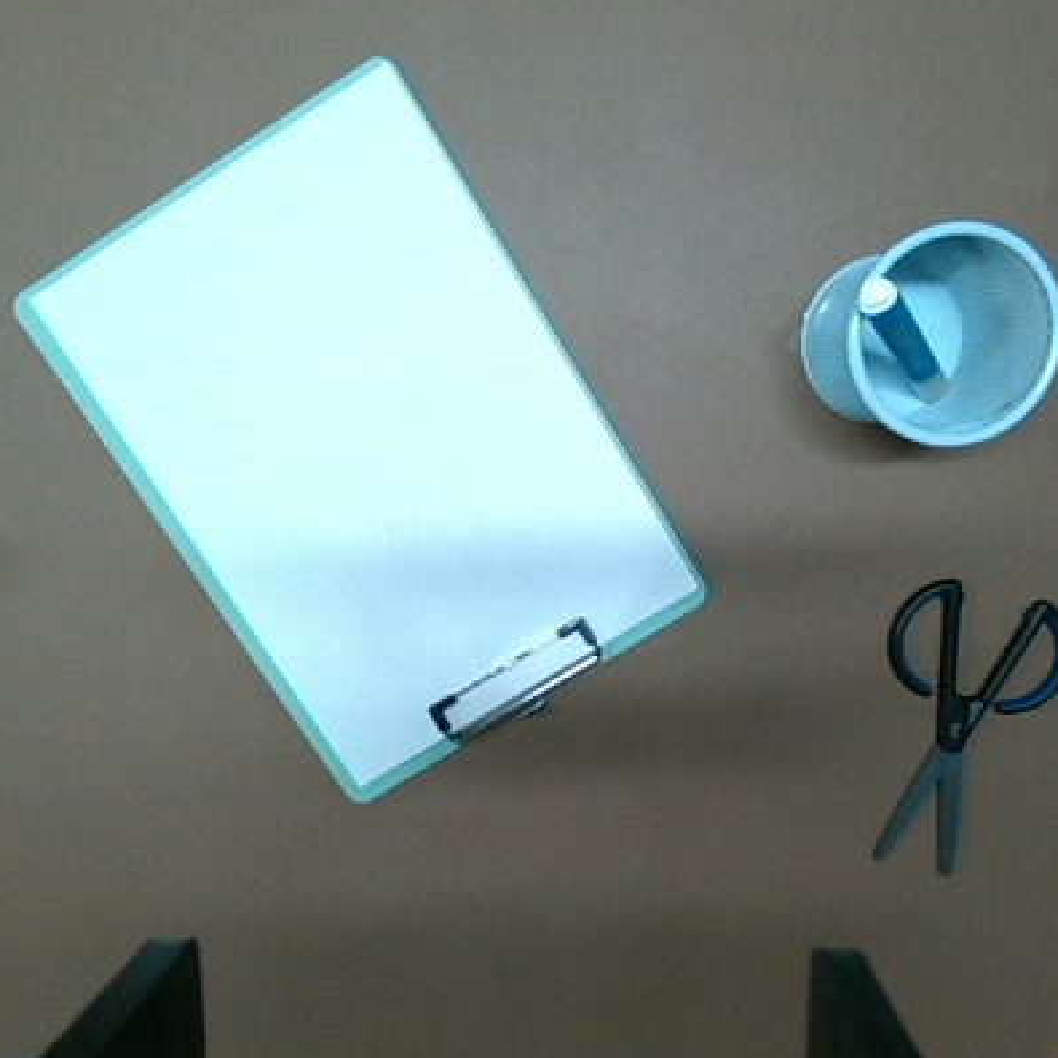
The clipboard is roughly 8.7 inches across.
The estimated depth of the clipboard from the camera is 20.5 inches.
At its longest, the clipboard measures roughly 12.2 inches.
